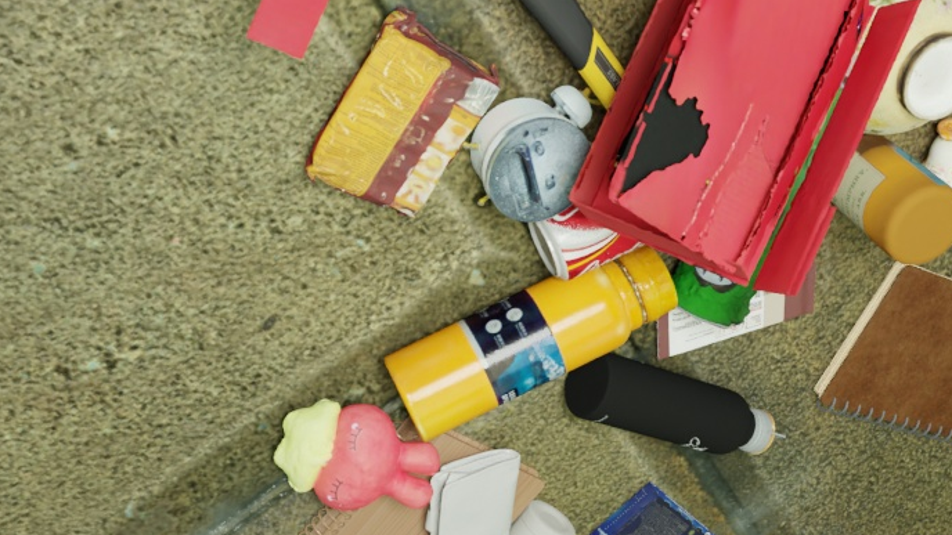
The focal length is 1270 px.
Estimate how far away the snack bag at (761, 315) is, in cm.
112.7
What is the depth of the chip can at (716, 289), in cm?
102.2
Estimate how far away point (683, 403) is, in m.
1.107
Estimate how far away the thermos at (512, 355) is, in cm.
102.2
